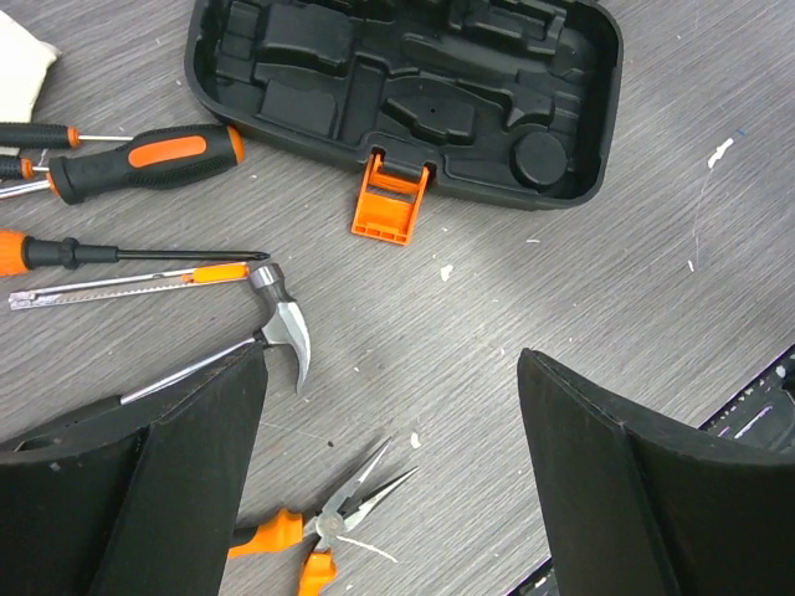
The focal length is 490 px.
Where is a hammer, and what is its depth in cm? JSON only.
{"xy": [286, 325], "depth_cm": 27.2}
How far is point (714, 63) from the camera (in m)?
0.37
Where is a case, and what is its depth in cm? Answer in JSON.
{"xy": [485, 98], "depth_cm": 30.9}
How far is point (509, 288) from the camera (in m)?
0.32
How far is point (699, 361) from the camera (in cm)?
34.5
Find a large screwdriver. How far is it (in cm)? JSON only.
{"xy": [167, 158], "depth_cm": 25.5}
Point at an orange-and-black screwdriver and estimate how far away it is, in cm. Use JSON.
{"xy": [22, 253], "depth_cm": 24.6}
